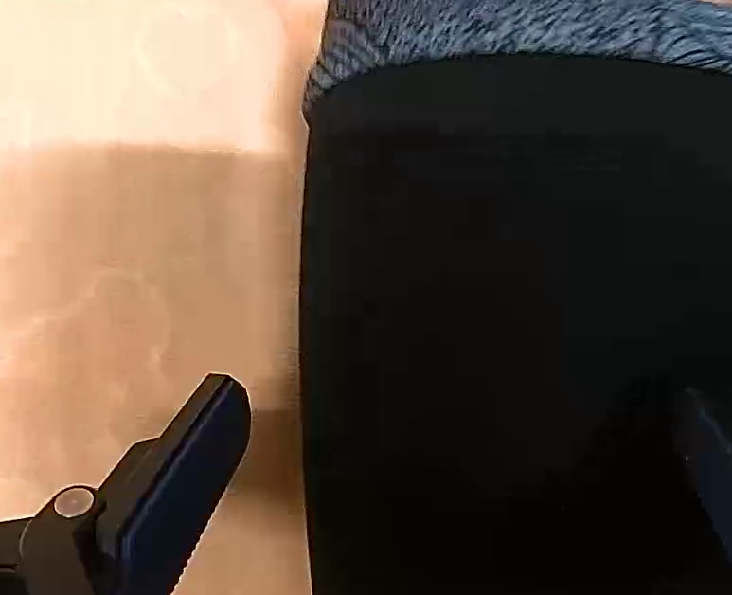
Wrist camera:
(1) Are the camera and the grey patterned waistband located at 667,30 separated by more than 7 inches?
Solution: No.
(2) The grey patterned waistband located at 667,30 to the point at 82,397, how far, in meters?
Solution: About 0.160 meters apart.
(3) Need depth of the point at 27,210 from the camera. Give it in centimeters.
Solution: The point at 27,210 sits about 12.4 centimeters away.
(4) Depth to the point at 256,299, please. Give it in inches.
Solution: Estimated at 5.6 inches.
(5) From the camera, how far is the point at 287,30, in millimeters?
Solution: 147 millimeters from the camera.
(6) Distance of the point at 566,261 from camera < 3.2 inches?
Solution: No.
